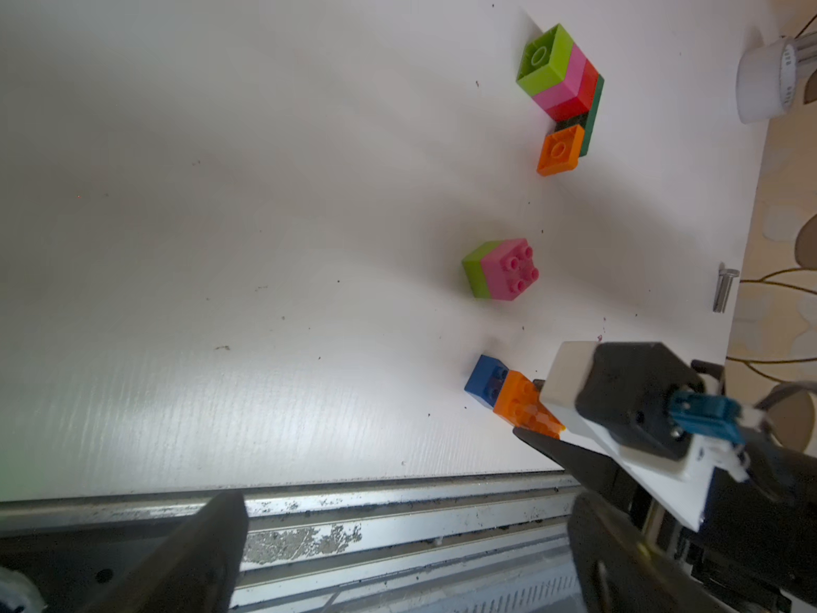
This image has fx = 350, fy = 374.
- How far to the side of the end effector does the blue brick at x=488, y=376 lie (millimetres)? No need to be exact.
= right by 63
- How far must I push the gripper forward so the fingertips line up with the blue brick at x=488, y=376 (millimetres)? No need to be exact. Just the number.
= 158
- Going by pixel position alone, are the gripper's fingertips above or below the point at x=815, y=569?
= above
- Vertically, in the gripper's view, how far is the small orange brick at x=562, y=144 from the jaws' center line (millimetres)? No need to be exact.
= up by 72
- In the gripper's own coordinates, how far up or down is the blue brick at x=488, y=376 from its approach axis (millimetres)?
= down by 76
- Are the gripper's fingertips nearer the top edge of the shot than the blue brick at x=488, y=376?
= no
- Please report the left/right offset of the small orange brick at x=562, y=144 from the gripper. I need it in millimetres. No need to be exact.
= right by 129
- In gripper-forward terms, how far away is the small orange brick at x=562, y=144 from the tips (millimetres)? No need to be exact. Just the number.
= 253
